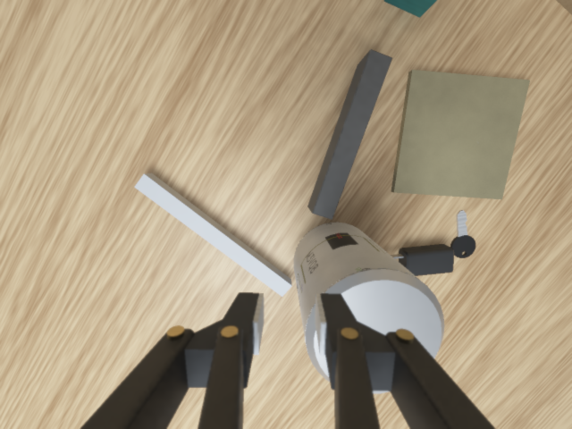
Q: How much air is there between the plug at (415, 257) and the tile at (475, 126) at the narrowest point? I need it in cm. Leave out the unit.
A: 4
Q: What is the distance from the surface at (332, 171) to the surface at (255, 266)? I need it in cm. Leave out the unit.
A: 10
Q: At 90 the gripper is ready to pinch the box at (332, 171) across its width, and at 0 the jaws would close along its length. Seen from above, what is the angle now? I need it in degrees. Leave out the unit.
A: 72
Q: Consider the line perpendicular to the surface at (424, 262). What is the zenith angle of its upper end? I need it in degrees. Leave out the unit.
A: 0
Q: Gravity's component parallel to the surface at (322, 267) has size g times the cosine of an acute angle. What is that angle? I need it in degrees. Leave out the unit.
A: 0
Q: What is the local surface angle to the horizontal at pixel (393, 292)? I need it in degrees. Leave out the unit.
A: 0
